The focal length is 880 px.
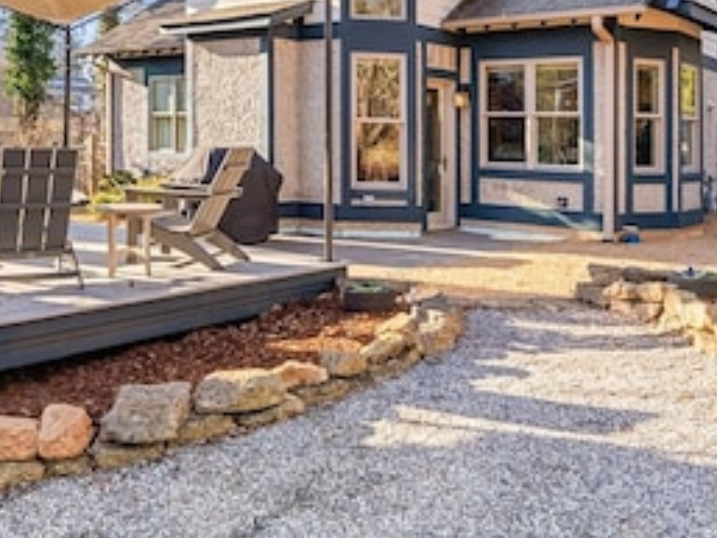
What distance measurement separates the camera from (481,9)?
11797mm

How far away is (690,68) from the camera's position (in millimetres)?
13049

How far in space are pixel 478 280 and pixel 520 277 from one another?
1.55 ft

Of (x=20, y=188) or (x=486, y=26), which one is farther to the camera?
(x=486, y=26)

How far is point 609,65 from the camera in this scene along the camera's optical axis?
11235mm

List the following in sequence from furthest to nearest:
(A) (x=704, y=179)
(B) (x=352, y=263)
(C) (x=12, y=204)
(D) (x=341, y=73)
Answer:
(A) (x=704, y=179) > (D) (x=341, y=73) > (B) (x=352, y=263) > (C) (x=12, y=204)

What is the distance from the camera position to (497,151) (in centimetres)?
1226

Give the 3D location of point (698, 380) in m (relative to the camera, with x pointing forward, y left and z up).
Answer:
(5.36, -1.93, -0.61)

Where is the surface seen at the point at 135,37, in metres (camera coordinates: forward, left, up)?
(14.10, 3.74, 3.88)

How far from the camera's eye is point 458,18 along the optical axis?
1178 centimetres

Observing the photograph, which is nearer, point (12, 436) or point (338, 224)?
point (12, 436)

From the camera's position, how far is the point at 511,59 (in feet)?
39.1

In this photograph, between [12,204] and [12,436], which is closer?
[12,436]

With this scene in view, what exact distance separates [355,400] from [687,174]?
9.44 m

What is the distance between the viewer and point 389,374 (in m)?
5.33

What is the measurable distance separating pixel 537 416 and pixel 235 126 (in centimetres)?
798

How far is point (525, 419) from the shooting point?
462 centimetres

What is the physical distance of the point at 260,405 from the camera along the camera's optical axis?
14.7 feet

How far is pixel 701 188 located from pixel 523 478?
10852 millimetres

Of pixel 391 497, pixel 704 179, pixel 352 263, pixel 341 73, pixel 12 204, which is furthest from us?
pixel 704 179

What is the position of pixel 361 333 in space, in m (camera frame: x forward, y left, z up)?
(6.08, 0.00, -0.41)

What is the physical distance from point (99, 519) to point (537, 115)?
9.54 meters

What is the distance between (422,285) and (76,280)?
10.4 ft
